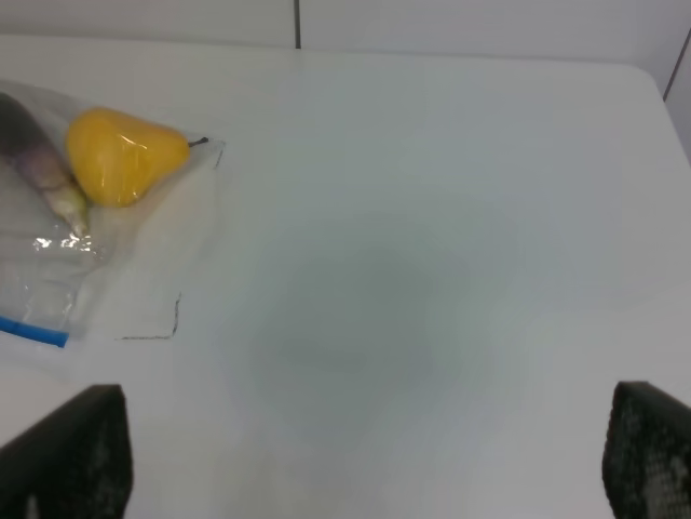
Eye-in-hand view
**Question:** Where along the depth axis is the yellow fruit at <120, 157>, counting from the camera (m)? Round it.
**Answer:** 0.50 metres

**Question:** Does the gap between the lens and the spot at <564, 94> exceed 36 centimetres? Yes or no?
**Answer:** Yes

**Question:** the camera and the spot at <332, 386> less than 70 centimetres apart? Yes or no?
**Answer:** Yes

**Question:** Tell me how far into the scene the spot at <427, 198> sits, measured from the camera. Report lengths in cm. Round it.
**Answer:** 55 centimetres

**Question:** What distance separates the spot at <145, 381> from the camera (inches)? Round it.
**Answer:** 17 inches

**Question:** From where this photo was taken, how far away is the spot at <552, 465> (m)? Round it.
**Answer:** 0.40 metres

